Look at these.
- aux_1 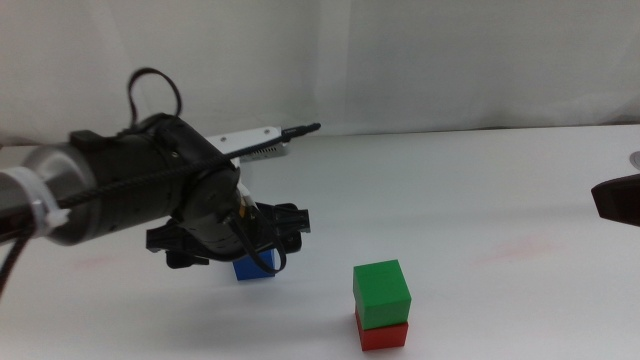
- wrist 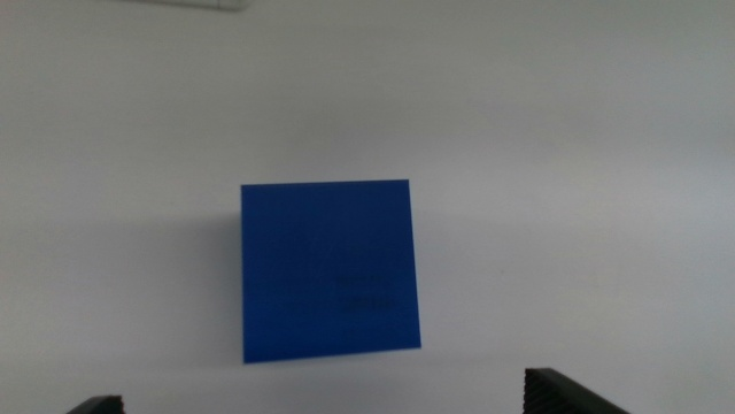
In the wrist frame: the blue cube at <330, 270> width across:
5 cm.
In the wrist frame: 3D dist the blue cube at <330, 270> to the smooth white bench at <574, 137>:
11 cm.
